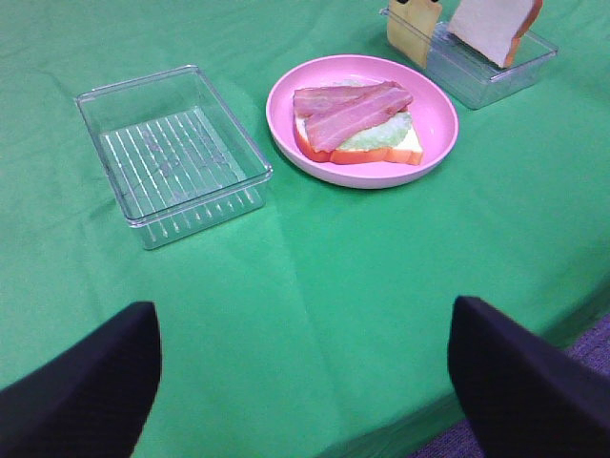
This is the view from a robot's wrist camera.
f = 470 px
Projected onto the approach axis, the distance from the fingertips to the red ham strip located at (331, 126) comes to 398 mm.
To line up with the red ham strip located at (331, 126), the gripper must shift right.
